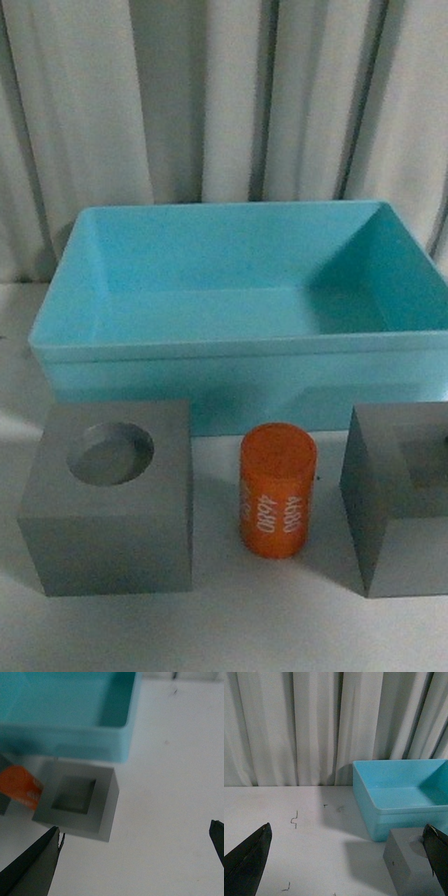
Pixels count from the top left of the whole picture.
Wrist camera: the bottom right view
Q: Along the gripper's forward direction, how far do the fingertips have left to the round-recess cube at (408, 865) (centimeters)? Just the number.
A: 10.8
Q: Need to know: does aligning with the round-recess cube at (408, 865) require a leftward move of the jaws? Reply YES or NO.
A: NO
